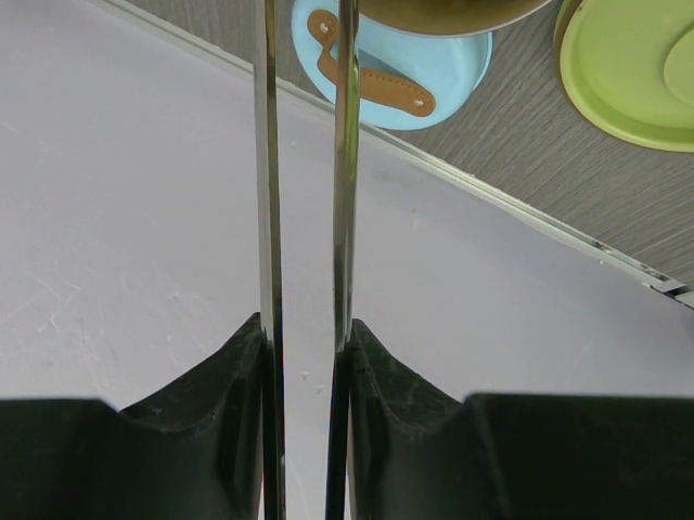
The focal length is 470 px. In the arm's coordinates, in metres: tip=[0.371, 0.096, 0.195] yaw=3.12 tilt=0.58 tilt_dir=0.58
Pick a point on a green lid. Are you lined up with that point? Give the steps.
Green lid: at (657, 88)
Going straight down, the gripper lands: above the image
Offset right in the image: about 0.083 m
Offset up in the image: about -0.014 m
Image right, in the arm's axes = (cos(yaw), sin(yaw)) = (cos(3.12), sin(3.12)) = (-1.000, 0.022)
Image up, in the arm's axes = (-sin(yaw), cos(yaw)) = (-0.022, -1.000)
Move = offset right * image right + offset up * image up = 0.083 * (-1.000, 0.022) + (-0.014) * (-0.022, -1.000) = (-0.083, 0.016) m
New position = tip + move = (0.371, 0.096) + (-0.083, 0.016) = (0.288, 0.112) m
Length of the move = sqrt((-0.083)^2 + 0.016^2) = 0.085 m
Lined up (within 0.02 m)? 0.085 >= 0.02, so no
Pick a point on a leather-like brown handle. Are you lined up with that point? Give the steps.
Leather-like brown handle: at (375, 79)
Going straight down, the gripper lands: above the image
Offset right in the image: about -0.038 m
Offset up in the image: about -0.048 m
Image right, in the arm's axes = (cos(yaw), sin(yaw)) = (cos(3.12), sin(3.12)) = (-1.000, 0.022)
Image up, in the arm's axes = (-sin(yaw), cos(yaw)) = (-0.022, -1.000)
Move = offset right * image right + offset up * image up = -0.038 * (-1.000, 0.022) + (-0.048) * (-0.022, -1.000) = (0.039, 0.047) m
New position = tip + move = (0.371, 0.096) + (0.039, 0.047) = (0.410, 0.143) m
Length of the move = sqrt(0.039^2 + 0.047^2) = 0.061 m
Lined up (within 0.02 m)? 0.061 >= 0.02, so no
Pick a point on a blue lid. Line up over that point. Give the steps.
Blue lid: at (454, 65)
Going straight down, the gripper lands: above the image
Offset right in the image: about -0.002 m
Offset up in the image: about -0.031 m
Image right, in the arm's axes = (cos(yaw), sin(yaw)) = (cos(3.12), sin(3.12)) = (-1.000, 0.022)
Image up, in the arm's axes = (-sin(yaw), cos(yaw)) = (-0.022, -1.000)
Move = offset right * image right + offset up * image up = -0.002 * (-1.000, 0.022) + (-0.031) * (-0.022, -1.000) = (0.003, 0.031) m
New position = tip + move = (0.371, 0.096) + (0.003, 0.031) = (0.374, 0.127) m
Length of the move = sqrt(0.003^2 + 0.031^2) = 0.031 m
Already lined up (within 0.02 m)? 0.031 >= 0.02, so no
